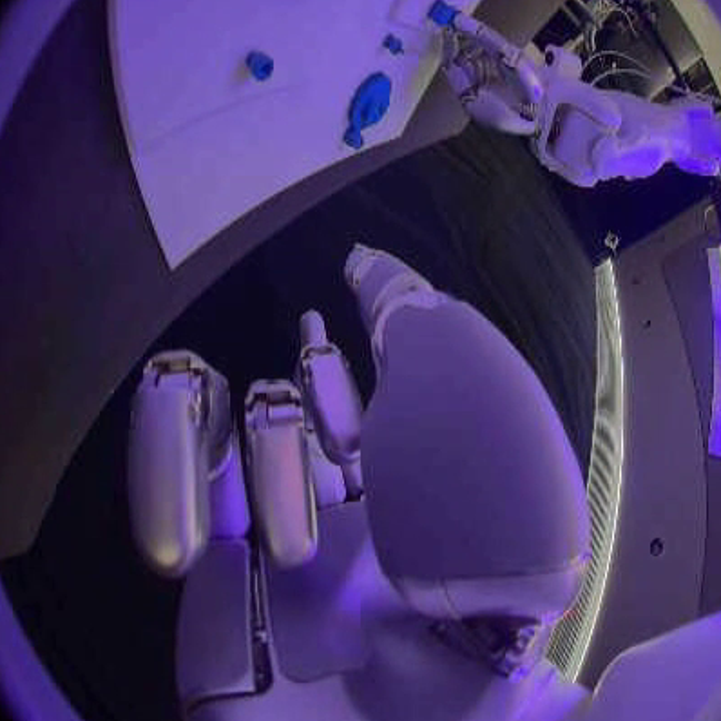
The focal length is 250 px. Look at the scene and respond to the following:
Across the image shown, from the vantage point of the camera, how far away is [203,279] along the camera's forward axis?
0.249 meters

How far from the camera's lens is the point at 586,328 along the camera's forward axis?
1.279 metres

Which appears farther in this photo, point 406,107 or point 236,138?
point 406,107

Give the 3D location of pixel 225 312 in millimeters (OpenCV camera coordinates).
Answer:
(-171, -48, 283)

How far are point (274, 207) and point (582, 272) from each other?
2.367 m

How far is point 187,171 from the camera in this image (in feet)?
0.422

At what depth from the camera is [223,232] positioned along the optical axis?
22.6 centimetres

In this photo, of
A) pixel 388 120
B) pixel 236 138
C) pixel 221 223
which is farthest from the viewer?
pixel 388 120

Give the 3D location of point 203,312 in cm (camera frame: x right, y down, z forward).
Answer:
(-19.3, -4.6, 26.6)

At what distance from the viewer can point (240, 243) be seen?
26.5 centimetres

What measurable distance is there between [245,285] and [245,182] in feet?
0.419

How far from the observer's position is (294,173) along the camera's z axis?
23.8cm

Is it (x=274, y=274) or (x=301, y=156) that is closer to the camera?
(x=301, y=156)

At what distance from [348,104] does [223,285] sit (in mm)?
225

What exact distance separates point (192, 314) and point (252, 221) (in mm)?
114

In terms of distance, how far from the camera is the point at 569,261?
1.388 metres

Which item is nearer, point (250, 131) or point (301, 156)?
point (250, 131)

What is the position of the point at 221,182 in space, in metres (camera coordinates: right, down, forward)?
(-0.117, -0.117, 0.166)

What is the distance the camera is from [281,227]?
0.326m

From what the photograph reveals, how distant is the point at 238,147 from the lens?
0.500ft

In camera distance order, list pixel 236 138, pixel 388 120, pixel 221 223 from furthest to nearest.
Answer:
1. pixel 388 120
2. pixel 221 223
3. pixel 236 138

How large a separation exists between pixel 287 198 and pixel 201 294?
0.467 ft

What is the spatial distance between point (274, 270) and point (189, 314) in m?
0.123
